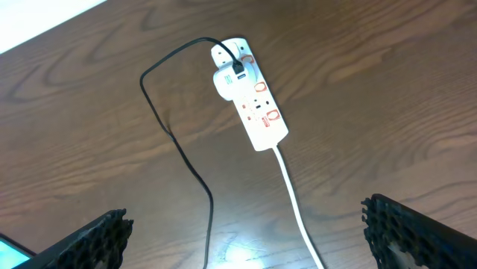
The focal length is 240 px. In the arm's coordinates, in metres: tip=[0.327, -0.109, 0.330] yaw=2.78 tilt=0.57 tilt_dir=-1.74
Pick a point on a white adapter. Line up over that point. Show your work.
White adapter: at (242, 88)
Where the gripper would land: (260, 178)
Offset right in the image ≈ -0.026 m
Offset up in the image ≈ 0.146 m
Image right, in the arm's axes = (cos(yaw), sin(yaw)) = (cos(2.78), sin(2.78)) = (-0.935, 0.354)
Image up, in the arm's axes = (-sin(yaw), cos(yaw)) = (-0.354, -0.935)
Move = offset right × image right + offset up × image up = -0.026 × (-0.935, 0.354) + 0.146 × (-0.354, -0.935) = (-0.027, -0.146) m
New position = tip + move = (0.327, -0.109) + (-0.027, -0.146) = (0.300, -0.255) m
Distance to move = √((-0.027)² + (-0.146)²) = 0.148 m
Lined up to begin with (within 0.02 m)? 0.148 ≥ 0.02, so no
